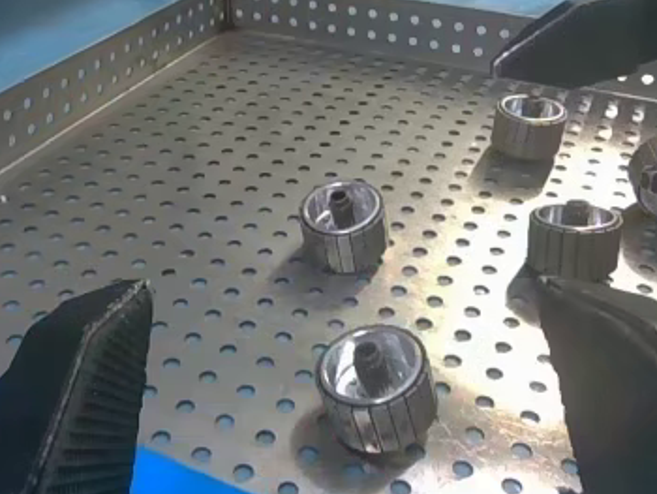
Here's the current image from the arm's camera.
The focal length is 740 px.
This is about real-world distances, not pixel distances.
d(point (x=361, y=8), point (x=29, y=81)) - 23.9 centimeters
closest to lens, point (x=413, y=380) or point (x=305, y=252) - point (x=413, y=380)
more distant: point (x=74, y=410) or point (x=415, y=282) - point (x=415, y=282)
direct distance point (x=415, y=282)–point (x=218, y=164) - 13.1 centimeters
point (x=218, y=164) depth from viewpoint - 37.7 centimeters
